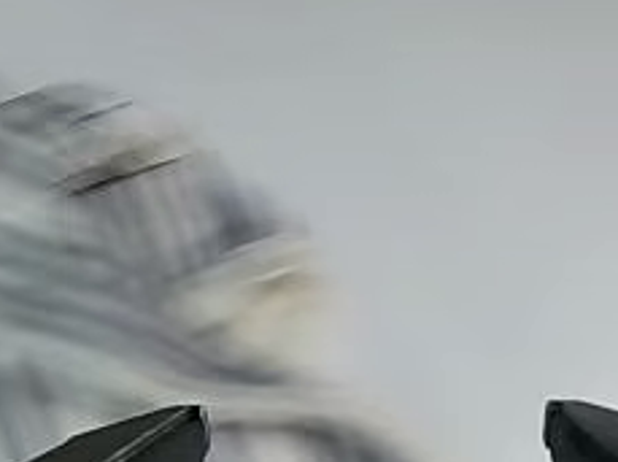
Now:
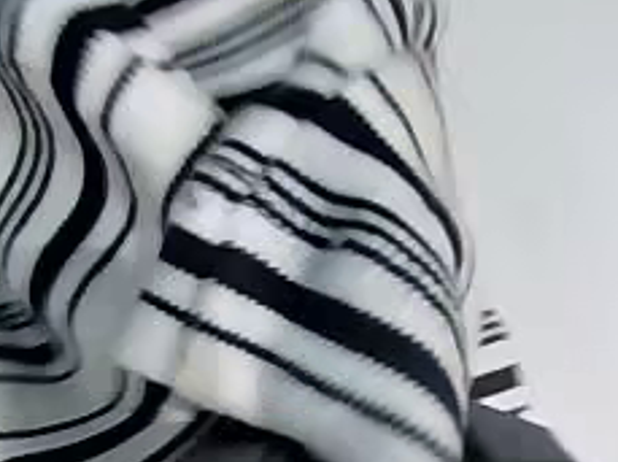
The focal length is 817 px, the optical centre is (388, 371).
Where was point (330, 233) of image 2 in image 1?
moved
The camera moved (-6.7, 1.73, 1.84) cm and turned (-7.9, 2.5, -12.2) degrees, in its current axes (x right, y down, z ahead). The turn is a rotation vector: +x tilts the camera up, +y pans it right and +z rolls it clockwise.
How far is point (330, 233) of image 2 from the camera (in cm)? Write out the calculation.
Match in image 1: it moved, so can't triangulate
Depth by eye ≈ 9.2 cm
